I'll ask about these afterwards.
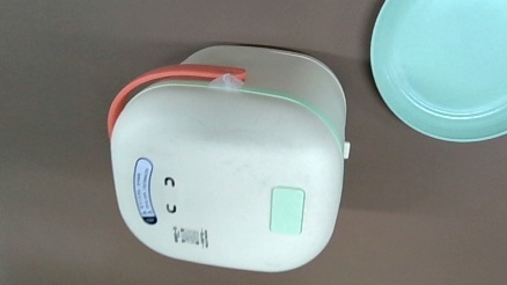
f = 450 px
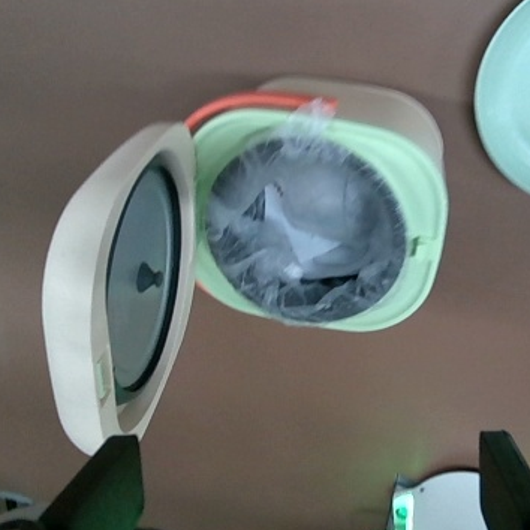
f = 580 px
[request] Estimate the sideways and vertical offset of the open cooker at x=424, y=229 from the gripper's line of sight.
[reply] 58 millimeters to the right; 21 millimeters up
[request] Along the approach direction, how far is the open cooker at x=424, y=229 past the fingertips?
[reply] ~249 millimeters
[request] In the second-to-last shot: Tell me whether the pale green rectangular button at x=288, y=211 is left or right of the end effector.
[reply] left
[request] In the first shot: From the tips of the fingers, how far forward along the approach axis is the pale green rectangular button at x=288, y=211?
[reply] ~194 millimeters
